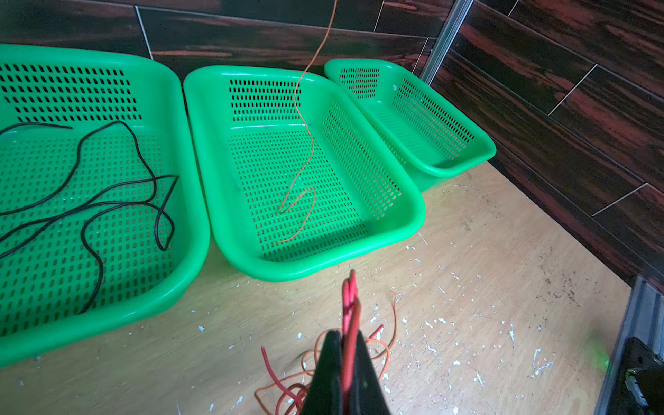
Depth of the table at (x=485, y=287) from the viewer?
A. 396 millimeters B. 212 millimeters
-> A
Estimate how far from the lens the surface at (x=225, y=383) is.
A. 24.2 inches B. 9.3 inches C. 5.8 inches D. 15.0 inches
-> B
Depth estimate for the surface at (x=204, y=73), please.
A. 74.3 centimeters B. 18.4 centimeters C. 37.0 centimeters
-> C
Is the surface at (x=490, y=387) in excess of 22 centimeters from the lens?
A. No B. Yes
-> B
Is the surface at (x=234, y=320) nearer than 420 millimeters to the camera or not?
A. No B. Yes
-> B
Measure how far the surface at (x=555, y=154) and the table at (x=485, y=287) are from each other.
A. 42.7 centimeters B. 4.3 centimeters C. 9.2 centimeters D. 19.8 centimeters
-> A
